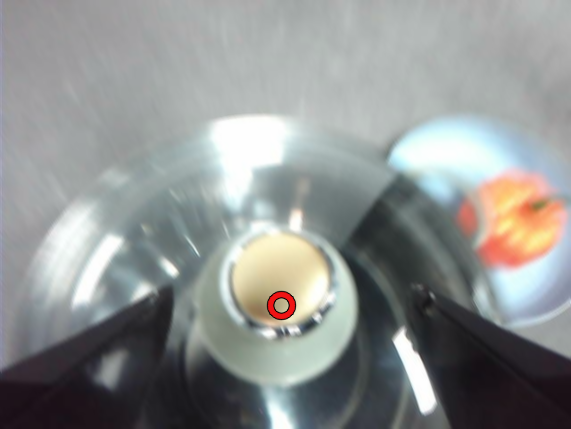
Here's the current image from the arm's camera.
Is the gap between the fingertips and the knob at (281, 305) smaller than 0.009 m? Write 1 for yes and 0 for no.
0

